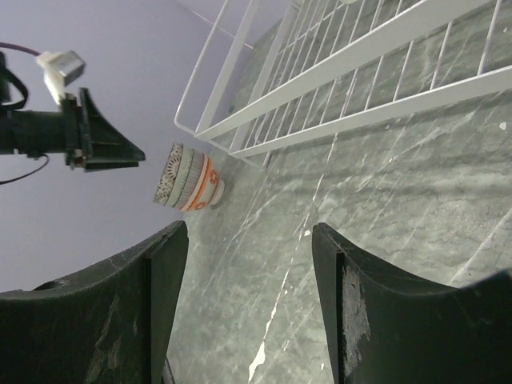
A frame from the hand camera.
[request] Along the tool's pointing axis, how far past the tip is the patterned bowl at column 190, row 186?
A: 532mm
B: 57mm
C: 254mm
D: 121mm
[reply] C
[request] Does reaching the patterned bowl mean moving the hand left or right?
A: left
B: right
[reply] A
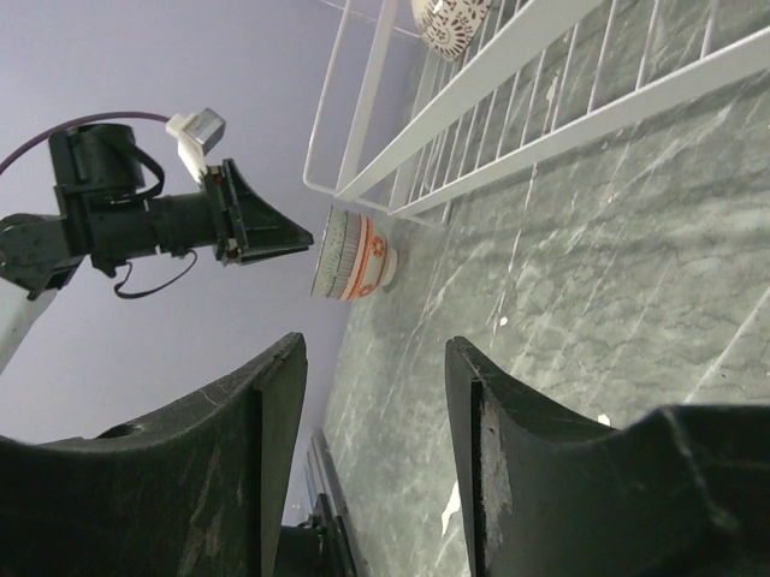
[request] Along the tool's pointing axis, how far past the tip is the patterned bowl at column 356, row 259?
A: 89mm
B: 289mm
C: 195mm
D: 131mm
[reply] B
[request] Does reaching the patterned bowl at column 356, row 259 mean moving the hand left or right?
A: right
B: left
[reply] B
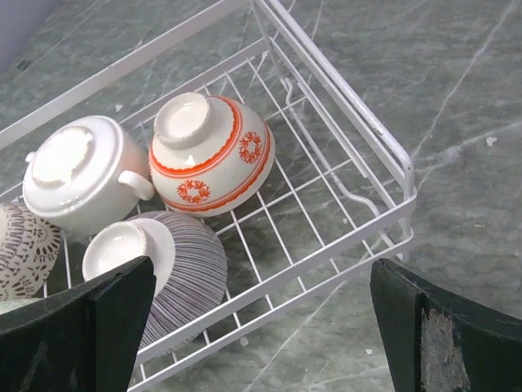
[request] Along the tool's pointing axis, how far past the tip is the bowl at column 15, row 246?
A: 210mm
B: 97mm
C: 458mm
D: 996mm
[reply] B
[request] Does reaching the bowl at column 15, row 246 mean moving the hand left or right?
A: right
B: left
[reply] B
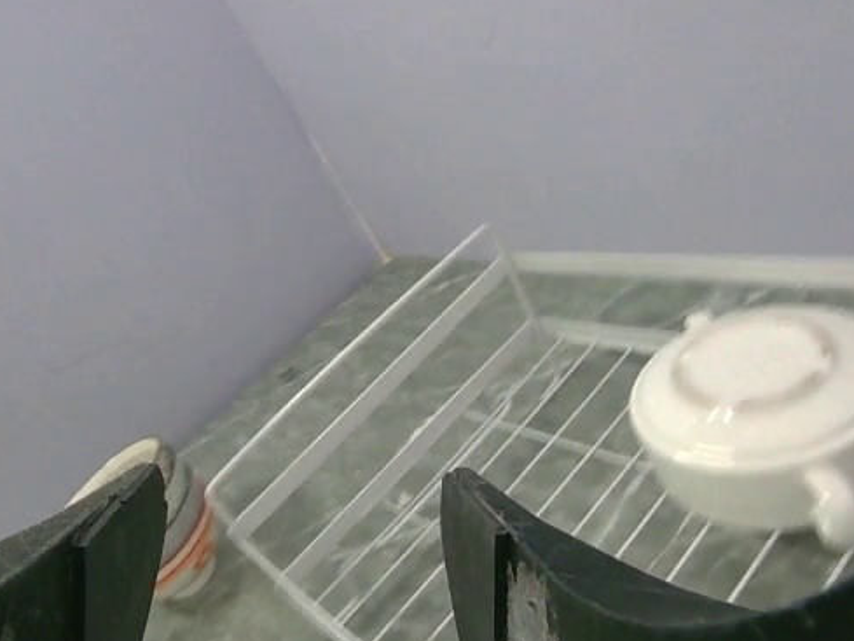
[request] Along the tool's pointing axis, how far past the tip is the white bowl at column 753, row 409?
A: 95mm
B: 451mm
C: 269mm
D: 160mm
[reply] A
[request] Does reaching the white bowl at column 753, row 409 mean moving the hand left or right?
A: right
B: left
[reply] A
